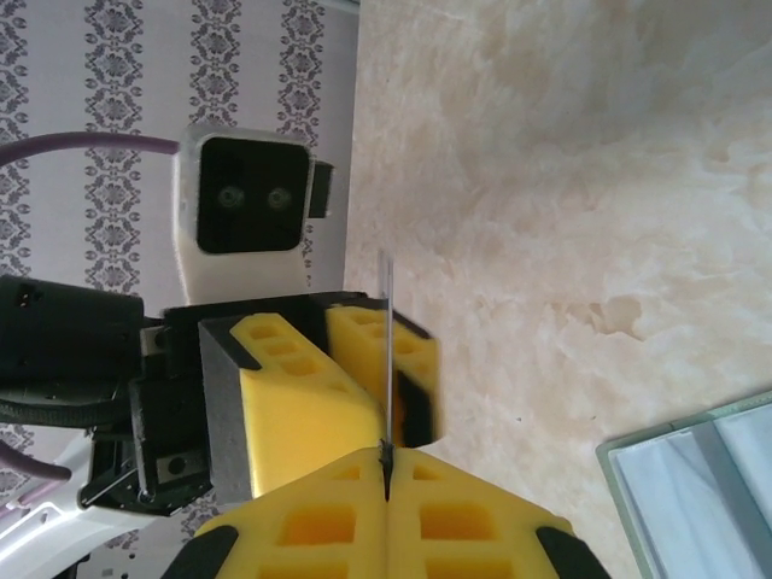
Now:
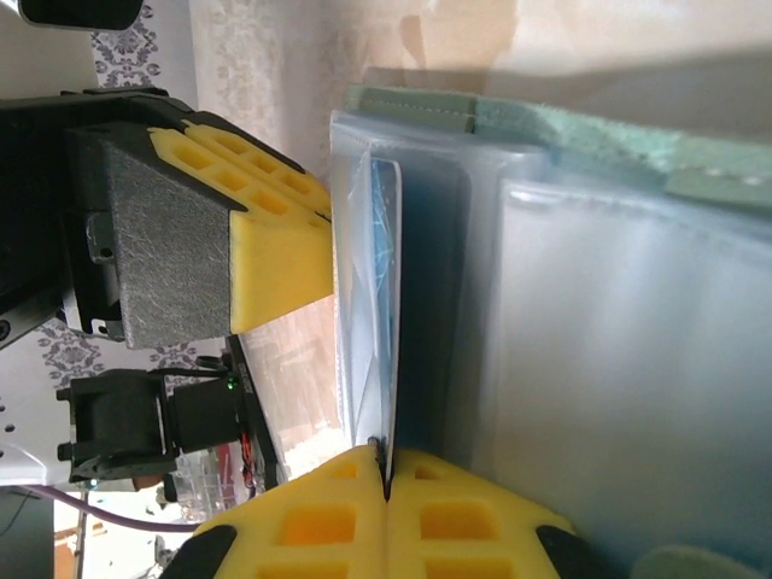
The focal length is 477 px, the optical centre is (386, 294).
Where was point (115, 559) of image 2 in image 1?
out of view
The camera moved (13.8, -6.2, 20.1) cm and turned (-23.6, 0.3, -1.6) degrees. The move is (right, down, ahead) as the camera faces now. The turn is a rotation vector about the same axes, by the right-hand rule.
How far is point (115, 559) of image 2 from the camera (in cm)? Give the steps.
In image 1: out of view, so can't triangulate
Depth ≈ 358.6 cm
